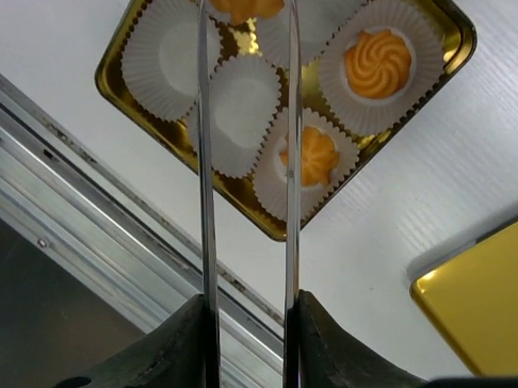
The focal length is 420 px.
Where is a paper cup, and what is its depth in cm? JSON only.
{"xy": [365, 115], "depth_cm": 27.1}
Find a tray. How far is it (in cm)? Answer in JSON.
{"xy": [444, 16], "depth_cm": 22.1}
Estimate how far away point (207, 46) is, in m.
0.263
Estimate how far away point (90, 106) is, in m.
0.339
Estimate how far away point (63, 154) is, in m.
0.373
